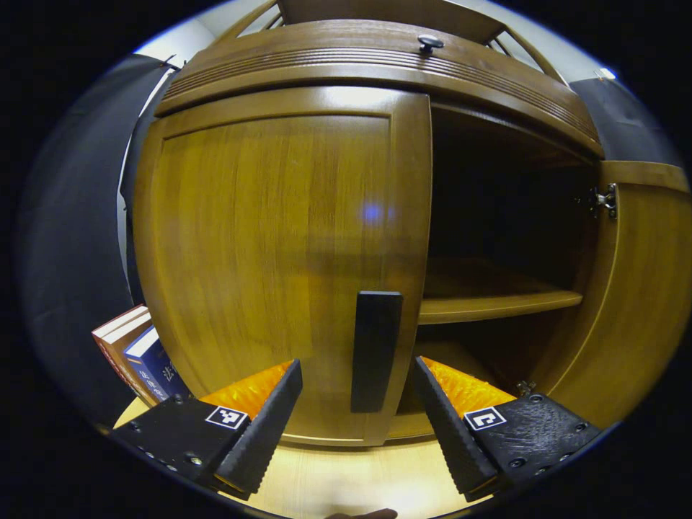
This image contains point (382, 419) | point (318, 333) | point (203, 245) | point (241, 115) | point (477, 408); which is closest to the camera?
point (477, 408)

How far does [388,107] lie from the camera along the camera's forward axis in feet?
0.446

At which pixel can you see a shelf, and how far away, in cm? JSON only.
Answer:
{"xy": [497, 306], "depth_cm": 18.9}

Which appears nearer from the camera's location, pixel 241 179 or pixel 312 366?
pixel 241 179

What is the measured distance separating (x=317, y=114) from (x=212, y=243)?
13.8cm

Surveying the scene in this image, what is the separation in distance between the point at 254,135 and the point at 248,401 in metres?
0.191

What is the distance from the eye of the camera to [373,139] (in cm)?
14.6

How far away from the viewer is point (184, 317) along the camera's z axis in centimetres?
18.6

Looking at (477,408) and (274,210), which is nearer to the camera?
(477,408)

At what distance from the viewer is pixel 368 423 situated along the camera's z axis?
0.235 m

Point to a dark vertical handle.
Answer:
(375, 349)

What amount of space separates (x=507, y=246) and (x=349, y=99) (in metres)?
0.422

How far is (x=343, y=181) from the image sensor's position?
0.156 meters

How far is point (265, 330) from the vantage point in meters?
0.190

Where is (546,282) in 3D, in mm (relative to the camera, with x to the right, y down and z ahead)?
(304, 39, 251)

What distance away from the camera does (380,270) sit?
0.177 metres

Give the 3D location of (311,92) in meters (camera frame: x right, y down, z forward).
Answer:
(-0.030, -0.143, 0.129)

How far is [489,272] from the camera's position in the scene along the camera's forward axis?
328mm

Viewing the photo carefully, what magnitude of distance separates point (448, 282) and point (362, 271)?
0.522 ft
